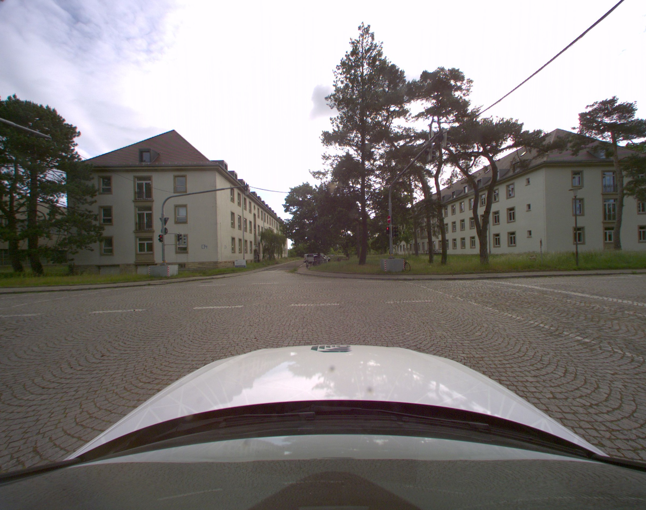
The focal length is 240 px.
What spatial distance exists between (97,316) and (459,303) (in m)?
10.2

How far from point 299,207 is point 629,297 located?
1384 inches

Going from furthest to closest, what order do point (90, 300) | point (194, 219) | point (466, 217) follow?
1. point (466, 217)
2. point (194, 219)
3. point (90, 300)

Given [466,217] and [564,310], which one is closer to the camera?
[564,310]

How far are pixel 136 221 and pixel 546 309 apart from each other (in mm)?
35764

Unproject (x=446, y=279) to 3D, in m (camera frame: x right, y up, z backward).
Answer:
(7.04, -1.51, -14.24)

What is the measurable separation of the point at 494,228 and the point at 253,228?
133 ft

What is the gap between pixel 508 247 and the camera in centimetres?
3588

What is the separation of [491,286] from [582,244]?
3158 cm

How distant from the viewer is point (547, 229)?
29823 mm

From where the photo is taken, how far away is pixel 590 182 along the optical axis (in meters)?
30.0

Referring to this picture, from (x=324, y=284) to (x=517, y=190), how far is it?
118ft

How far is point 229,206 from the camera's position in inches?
1278

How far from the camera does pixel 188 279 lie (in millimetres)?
18102

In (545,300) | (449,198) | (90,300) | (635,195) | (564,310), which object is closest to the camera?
(564,310)

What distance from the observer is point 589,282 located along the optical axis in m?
10.9

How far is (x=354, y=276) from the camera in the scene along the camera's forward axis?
1648 centimetres

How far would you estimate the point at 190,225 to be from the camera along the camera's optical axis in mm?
27989

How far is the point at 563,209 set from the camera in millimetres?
29831

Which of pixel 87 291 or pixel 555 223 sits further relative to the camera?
pixel 555 223

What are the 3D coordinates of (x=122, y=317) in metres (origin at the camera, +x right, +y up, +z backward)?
(-5.48, -1.69, -6.46)

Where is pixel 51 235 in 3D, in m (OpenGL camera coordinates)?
(-23.98, 1.57, -20.98)
